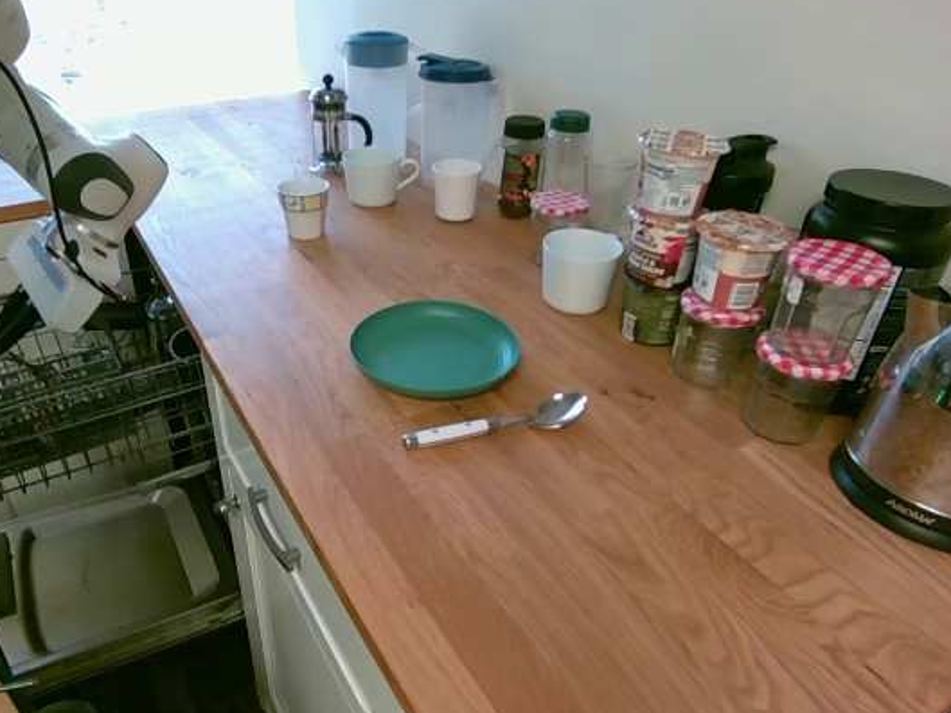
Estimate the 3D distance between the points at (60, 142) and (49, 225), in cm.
13.9
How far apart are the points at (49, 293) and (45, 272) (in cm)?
4.1
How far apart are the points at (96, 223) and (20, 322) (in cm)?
17.3
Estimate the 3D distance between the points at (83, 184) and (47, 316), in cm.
18.2
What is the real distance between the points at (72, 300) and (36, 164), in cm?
16.8
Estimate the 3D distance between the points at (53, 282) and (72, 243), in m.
0.063
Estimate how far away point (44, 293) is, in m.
0.902
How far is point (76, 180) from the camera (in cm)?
80.6
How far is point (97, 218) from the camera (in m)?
0.862
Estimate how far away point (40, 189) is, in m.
0.816
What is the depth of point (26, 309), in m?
0.925
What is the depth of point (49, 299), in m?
0.892
